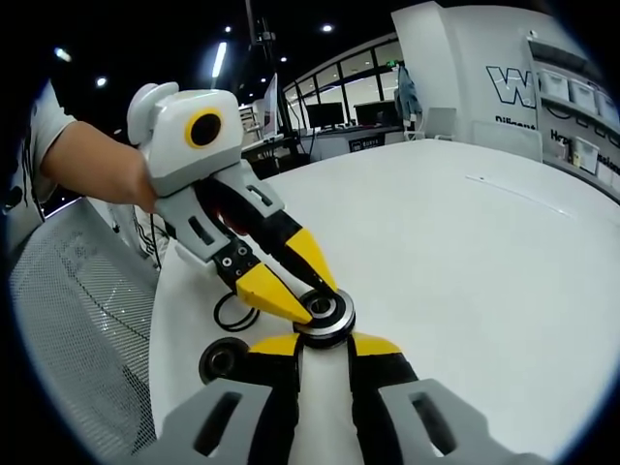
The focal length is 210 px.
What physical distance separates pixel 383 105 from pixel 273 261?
3126mm

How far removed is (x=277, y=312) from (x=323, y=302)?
33 mm

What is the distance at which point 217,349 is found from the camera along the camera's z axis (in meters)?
0.109

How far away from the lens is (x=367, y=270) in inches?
6.96

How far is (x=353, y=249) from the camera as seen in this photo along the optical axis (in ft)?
0.682

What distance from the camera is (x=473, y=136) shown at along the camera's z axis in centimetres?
73.9

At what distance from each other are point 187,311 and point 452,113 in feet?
8.207

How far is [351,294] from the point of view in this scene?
15.7cm

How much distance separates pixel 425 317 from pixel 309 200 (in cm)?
27.9

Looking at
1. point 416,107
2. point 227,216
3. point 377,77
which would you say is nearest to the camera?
point 227,216

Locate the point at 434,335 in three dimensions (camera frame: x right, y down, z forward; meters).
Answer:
(0.075, 0.064, 0.107)

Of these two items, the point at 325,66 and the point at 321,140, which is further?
the point at 325,66

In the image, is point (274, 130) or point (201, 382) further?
point (274, 130)

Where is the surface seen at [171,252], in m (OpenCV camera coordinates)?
(-0.262, 0.026, 0.297)

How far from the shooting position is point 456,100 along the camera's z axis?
56.07 inches

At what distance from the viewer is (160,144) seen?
0.277ft

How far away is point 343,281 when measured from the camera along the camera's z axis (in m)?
0.172
